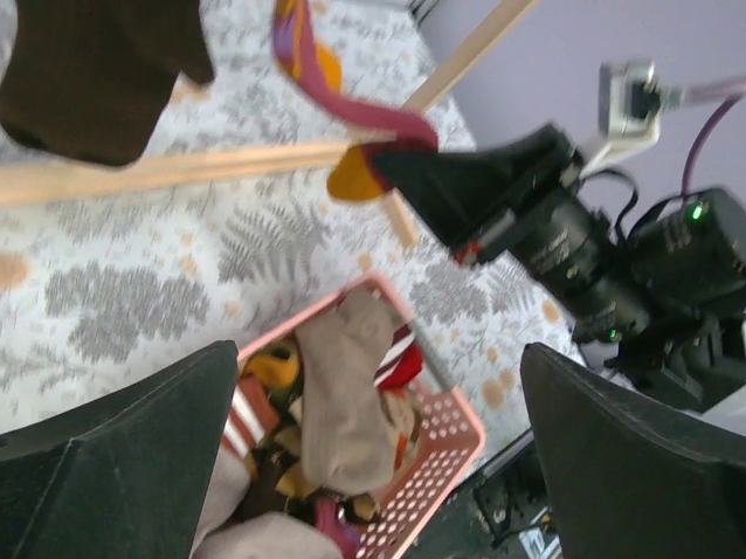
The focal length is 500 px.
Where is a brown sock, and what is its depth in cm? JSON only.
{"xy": [101, 70], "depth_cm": 25.2}
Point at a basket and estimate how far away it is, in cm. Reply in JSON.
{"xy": [451, 449], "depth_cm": 51.4}
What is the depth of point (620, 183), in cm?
77.4
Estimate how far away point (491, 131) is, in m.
0.91
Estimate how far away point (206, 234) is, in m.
0.50
